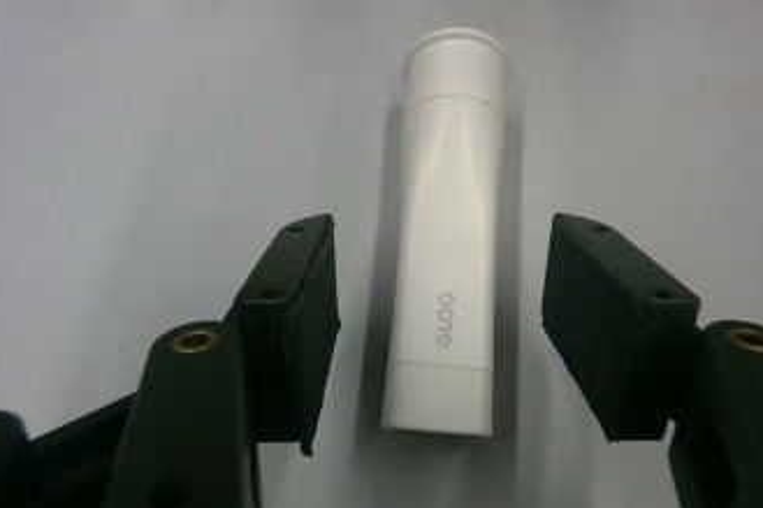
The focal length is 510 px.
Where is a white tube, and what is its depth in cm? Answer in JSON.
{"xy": [441, 351], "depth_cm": 9.3}
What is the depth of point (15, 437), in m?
0.057
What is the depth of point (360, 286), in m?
0.120
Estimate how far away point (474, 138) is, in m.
0.110
